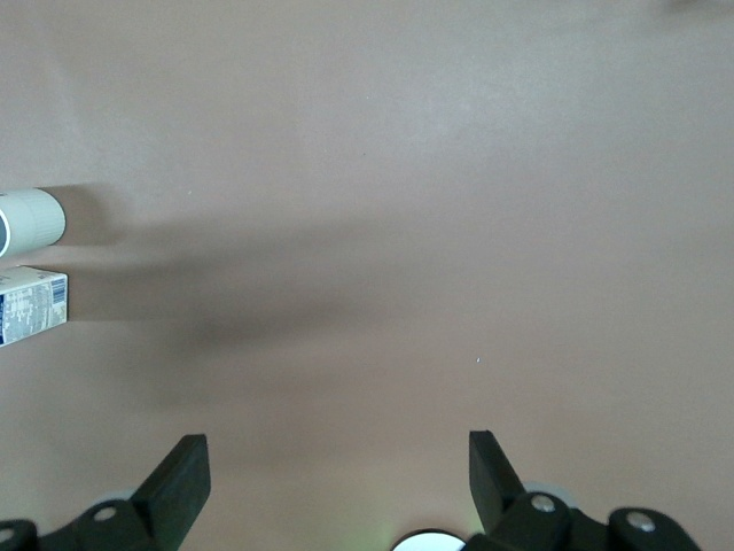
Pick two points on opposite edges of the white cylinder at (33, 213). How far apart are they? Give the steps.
Actual size: about 7.9 cm
Endpoints: (33, 188), (33, 249)
Size in pixels = 249 - 188 = 61 px
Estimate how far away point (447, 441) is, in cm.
63.5
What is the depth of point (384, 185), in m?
0.546
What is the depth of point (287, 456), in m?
0.658
